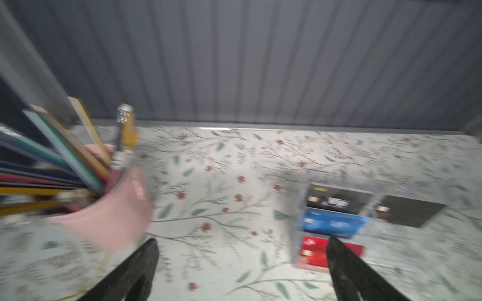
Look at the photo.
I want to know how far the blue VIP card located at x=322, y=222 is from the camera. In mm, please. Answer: 244 mm
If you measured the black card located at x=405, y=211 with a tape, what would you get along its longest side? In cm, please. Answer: 7.9 cm
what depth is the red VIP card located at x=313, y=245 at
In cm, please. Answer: 23.9 cm
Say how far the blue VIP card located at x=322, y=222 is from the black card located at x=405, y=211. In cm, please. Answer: 12.2 cm
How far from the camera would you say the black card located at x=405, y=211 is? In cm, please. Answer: 24.4 cm
